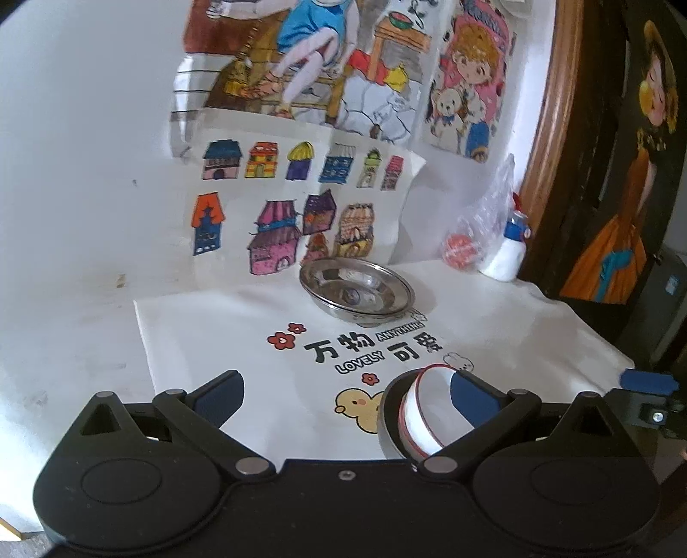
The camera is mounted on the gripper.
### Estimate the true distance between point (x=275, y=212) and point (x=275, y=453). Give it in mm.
302 millimetres

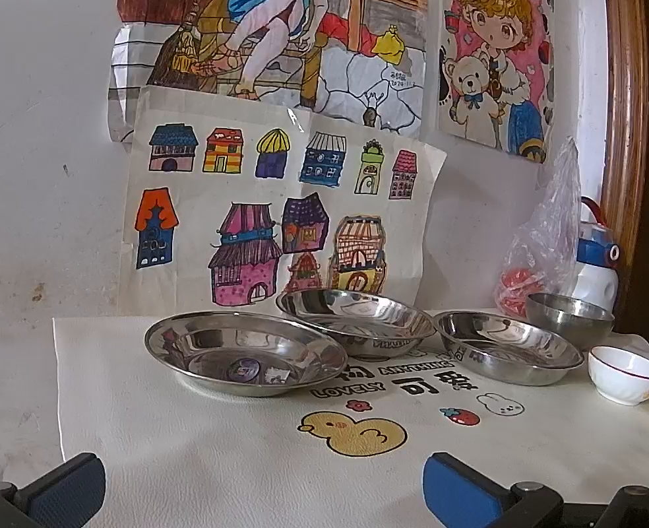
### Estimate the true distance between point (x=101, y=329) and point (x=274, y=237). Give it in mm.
206 millimetres

